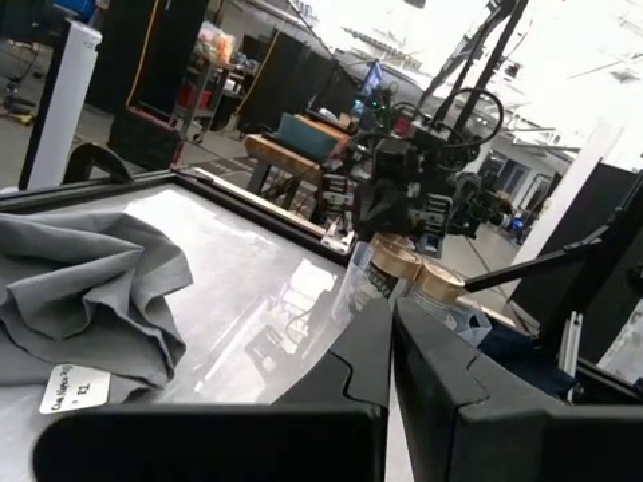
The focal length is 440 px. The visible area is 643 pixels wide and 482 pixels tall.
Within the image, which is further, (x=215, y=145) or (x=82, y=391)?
(x=215, y=145)

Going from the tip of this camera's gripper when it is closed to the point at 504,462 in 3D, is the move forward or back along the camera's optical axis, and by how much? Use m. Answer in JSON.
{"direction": "back", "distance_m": 0.064}

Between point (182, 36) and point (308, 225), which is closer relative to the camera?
point (308, 225)

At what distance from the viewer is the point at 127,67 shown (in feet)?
12.028

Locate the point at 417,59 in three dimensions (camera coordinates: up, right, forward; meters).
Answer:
(1.892, 1.003, 4.465)

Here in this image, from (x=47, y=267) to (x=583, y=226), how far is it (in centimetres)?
399.8

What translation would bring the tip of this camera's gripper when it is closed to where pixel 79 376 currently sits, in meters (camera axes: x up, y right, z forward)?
(-0.071, -0.179, 0.191)

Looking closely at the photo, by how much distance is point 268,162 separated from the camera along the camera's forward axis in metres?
1.832

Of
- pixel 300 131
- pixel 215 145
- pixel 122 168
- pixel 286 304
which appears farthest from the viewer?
pixel 215 145

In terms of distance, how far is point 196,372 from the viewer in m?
0.367

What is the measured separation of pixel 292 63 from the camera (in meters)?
4.559

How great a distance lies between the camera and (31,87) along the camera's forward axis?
3.832 metres

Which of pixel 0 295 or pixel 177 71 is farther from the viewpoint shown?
pixel 177 71

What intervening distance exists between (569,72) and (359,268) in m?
4.947

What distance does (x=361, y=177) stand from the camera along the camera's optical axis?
23.75 inches

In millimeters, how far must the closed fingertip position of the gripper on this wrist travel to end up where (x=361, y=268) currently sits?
436

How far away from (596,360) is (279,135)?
2.608 metres

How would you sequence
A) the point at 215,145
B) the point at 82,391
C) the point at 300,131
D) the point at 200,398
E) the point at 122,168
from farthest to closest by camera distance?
the point at 215,145
the point at 300,131
the point at 122,168
the point at 200,398
the point at 82,391

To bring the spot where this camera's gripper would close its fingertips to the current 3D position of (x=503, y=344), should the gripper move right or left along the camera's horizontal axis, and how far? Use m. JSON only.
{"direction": "right", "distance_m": 0.264}

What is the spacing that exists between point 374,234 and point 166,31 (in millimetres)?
3657

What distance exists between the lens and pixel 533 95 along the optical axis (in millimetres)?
4578

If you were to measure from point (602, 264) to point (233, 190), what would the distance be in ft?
2.227

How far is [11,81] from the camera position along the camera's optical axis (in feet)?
12.354

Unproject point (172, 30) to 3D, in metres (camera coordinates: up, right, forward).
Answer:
(1.678, -1.180, 3.544)

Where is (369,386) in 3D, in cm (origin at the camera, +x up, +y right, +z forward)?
(-2.1, 0.7, 6.2)

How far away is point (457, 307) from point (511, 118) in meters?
4.721

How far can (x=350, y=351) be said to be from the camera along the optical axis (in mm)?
74
